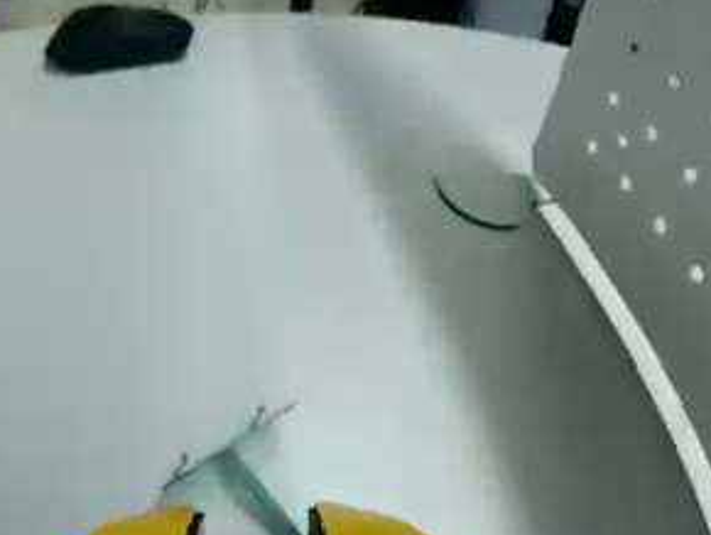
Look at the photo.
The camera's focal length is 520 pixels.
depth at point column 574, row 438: 169 mm
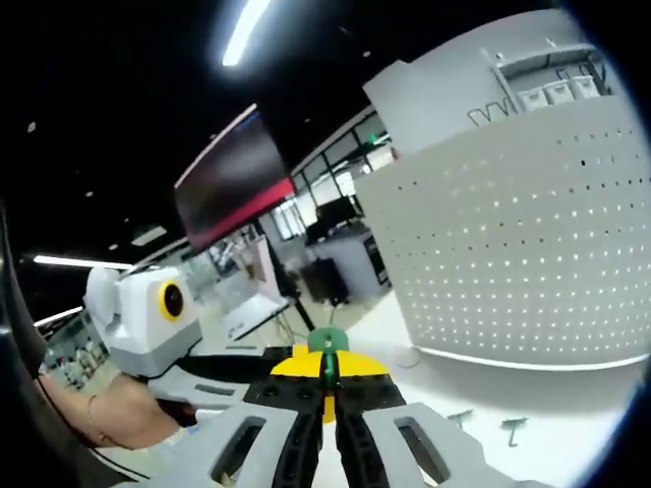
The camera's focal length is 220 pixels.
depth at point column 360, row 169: 4047 mm
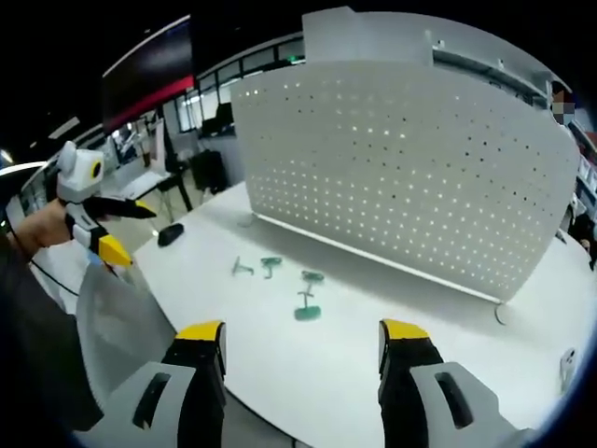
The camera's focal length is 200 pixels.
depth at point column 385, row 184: 300 mm
